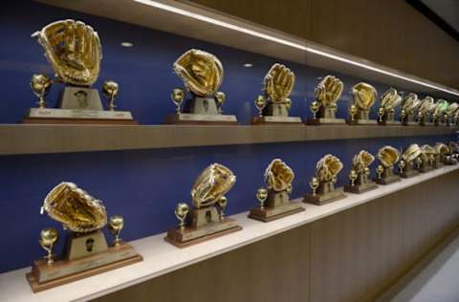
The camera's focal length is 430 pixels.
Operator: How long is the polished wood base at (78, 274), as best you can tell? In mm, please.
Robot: 410 millimetres
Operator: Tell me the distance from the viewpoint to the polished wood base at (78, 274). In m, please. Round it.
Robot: 1.56 metres
